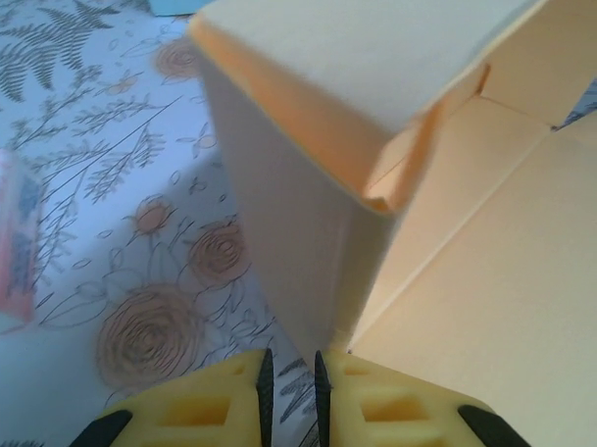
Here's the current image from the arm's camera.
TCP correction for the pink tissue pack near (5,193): 11.4 centimeters to the left; 1.8 centimeters up
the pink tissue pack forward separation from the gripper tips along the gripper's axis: 7.2 centimeters
